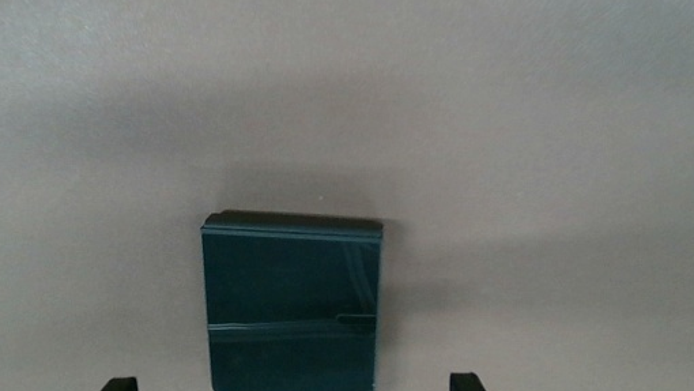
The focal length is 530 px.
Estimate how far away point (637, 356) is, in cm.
21.5
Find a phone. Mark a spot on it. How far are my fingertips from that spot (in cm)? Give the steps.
Where the fingertips would meet: at (295, 384), depth ≈ 16.4 cm
Phone: at (290, 311), depth ≈ 20.4 cm
Forward = object depth - fingertip depth = 20.4 - 16.4 = 4.0 cm
Right of the fingertips ≈ -0.4 cm
Down from the fingertips ≈ -1.4 cm
Straight-line distance = √(forward² + right² + down²) = √(4.0² + (-0.4)² + (-1.4)²) = 4.3 cm
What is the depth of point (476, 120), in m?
0.20
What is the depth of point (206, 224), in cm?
20.0
